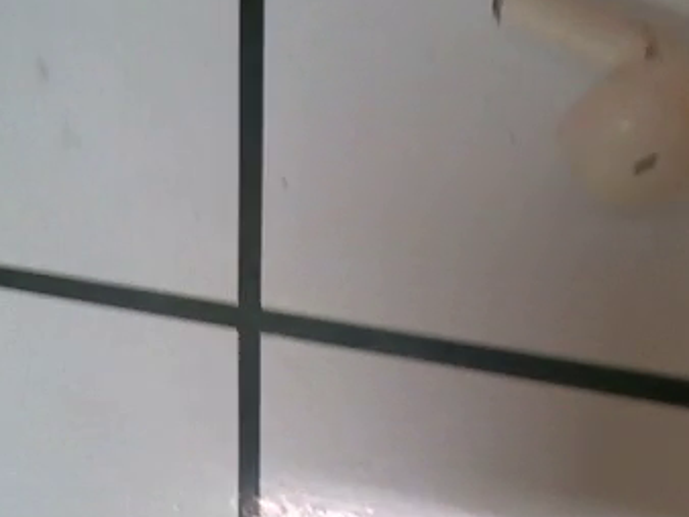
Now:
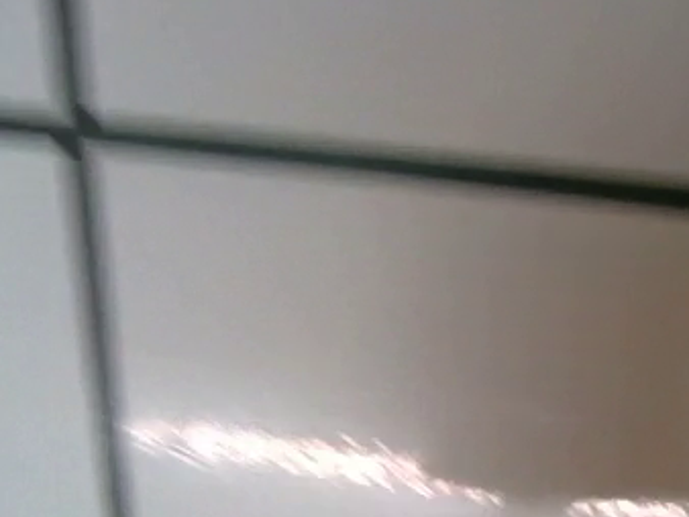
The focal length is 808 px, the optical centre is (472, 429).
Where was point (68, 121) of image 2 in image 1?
[237, 309]
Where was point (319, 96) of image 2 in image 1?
[457, 302]
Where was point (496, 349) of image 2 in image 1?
out of view
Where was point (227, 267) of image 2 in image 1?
[363, 442]
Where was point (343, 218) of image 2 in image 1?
[472, 408]
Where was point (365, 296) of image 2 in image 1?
[488, 478]
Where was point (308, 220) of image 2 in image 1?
[440, 408]
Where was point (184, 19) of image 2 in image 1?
[344, 232]
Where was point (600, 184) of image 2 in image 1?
out of view
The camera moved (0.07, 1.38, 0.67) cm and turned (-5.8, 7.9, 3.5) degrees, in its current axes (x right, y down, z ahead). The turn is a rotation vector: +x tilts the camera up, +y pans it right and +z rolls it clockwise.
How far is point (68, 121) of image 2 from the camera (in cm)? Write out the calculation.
In image 1: (237, 309)
Lens distortion: small
With the camera's turn undone = (237, 309) rotated by (5.8, -7.9, -3.5) degrees = (94, 234)
Disparity in y = 234 - 121 = 113 px
Pixels from centre = 234 - 429 = -195 px
Depth = (focal length * move down - pixels from centre * move ahead) / disparity = (808 * 1.38 - (-195) * 0.67) / 113 = (1115.04 - (-130.65)) / 113 = 1245.69 / 113 = 11.0 cm
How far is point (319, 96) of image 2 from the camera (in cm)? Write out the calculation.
In image 1: (457, 302)
Lens distortion: small
With the camera's turn undone = (457, 302) rotated by (5.8, -7.9, -3.5) degrees = (332, 219)
Disparity in y = 219 - 96 = 123 px
Pixels from centre = 219 - 429 = -210 px
Depth = (focal length * move down - pixels from centre * move ahead) / disparity = (808 * 1.38 - (-210) * 0.67) / 123 = (1115.04 - (-140.7)) / 123 = 1255.74 / 123 = 10.2 cm
